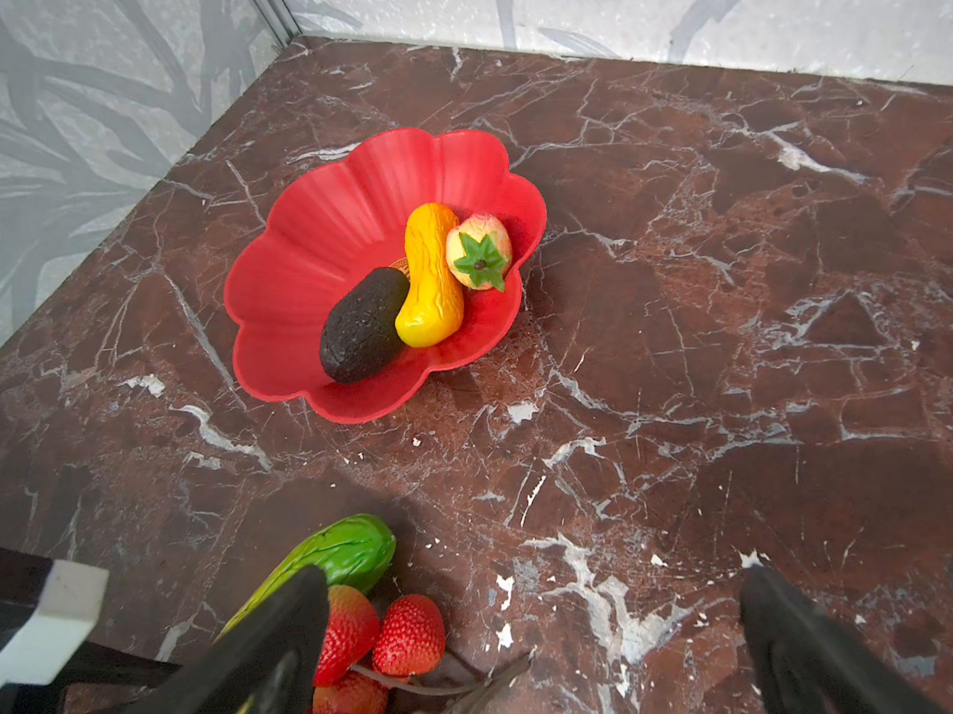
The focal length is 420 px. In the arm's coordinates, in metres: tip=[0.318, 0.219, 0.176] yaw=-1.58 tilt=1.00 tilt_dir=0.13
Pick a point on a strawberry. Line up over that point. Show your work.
Strawberry: pixel (411, 643)
Spot straight below the gripper: (589, 591)
Gap right in the image ≈ -0.089 m
Gap up in the image ≈ -0.021 m
Image right, in the arm's axes = (cos(yaw), sin(yaw)) = (cos(-1.58), sin(-1.58)) = (-0.009, -1.000)
Image up, in the arm's axes = (-sin(yaw), cos(yaw)) = (1.000, -0.009)
Move = gap right × image right + gap up × image up = -0.089 × (-0.009, -1.000) + (-0.021) × (1.000, -0.009) = (-0.020, 0.089) m
Goal = tip + move = (0.318, 0.219) + (-0.020, 0.089) = (0.298, 0.308) m
Length of the move = √((-0.020)² + 0.089²) = 0.091 m
Already lined up (within 0.02 m)? 0.091 ≥ 0.02, so no
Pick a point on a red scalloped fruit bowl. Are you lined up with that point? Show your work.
Red scalloped fruit bowl: pixel (333, 233)
Spot straight below the gripper: (589, 591)
Gap right in the image ≈ -0.208 m
Gap up in the image ≈ 0.268 m
Image right, in the arm's axes = (cos(yaw), sin(yaw)) = (cos(-1.58), sin(-1.58)) = (-0.009, -1.000)
Image up, in the arm's axes = (-sin(yaw), cos(yaw)) = (1.000, -0.009)
Move = gap right × image right + gap up × image up = -0.208 × (-0.009, -1.000) + 0.268 × (1.000, -0.009) = (0.270, 0.206) m
Goal = tip + move = (0.318, 0.219) + (0.270, 0.206) = (0.588, 0.425) m
Length of the move = √(0.270² + 0.206²) = 0.340 m
Lined up (within 0.02 m)? 0.340 ≥ 0.02, so no
